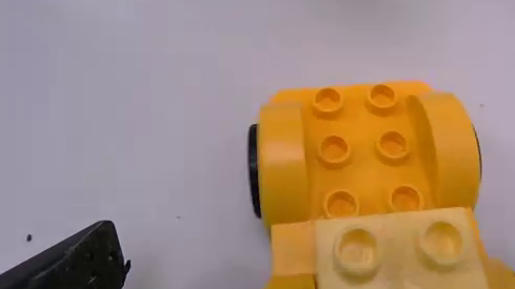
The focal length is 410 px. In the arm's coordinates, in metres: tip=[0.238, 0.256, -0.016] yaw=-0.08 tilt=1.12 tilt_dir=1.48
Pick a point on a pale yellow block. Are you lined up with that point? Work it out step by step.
Pale yellow block: at (403, 259)
Where the gripper would land if it went straight down: (323, 242)
Gap right in the image ≈ 0.015 m
Gap up in the image ≈ -0.008 m
Image right, in the arm's axes = (cos(yaw), sin(yaw)) = (cos(-0.08), sin(-0.08)) = (0.997, -0.080)
Image up, in the arm's axes = (-sin(yaw), cos(yaw)) = (0.080, 0.997)
Move = gap right * image right + gap up * image up = 0.015 * (0.997, -0.080) + (-0.008) * (0.080, 0.997) = (0.014, -0.009) m
New position = tip + move = (0.238, 0.256) + (0.014, -0.009) = (0.252, 0.247) m
Distance to move = sqrt(0.014^2 + (-0.009)^2) = 0.017 m
Lined up (within 0.02 m)? 0.017 < 0.02, so yes
